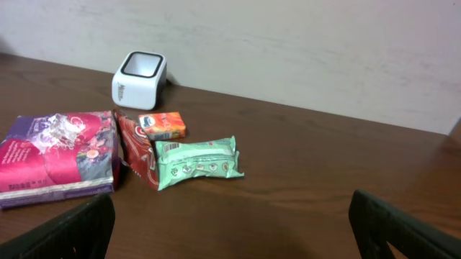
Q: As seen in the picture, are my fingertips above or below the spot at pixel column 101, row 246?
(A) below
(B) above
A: B
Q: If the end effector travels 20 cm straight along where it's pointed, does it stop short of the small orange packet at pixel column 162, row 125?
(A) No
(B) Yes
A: B
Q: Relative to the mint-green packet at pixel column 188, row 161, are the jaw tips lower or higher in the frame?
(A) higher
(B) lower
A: B
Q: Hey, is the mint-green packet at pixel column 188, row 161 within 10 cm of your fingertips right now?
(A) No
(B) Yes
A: A
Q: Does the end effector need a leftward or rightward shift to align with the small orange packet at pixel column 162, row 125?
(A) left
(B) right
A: A
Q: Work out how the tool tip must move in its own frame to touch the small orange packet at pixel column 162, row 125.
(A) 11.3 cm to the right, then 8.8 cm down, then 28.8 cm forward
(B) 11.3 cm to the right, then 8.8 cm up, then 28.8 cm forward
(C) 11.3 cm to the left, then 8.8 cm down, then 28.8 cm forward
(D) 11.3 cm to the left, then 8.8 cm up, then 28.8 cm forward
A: C
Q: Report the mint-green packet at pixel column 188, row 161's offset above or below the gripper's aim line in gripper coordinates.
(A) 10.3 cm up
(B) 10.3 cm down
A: B
